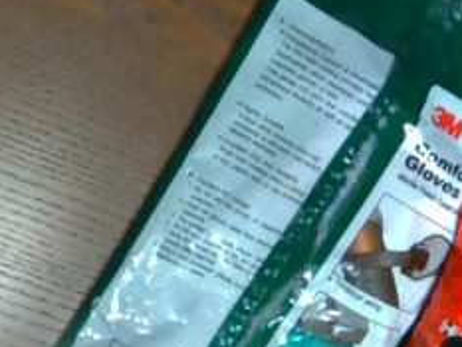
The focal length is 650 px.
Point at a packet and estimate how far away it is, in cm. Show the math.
Location: (397, 84)
Edges: (155, 186), (394, 342)
Size in pixels = √((394 − 155)² + (342 − 186)²) = 285 px
Real size ≈ 11.9 cm
Depth = focal length × real size ÷ size in pixels = 650 × 11.9 ÷ 285 = 27.1 cm
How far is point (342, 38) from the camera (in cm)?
24.8
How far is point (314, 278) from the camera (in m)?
0.26
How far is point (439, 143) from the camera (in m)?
0.25
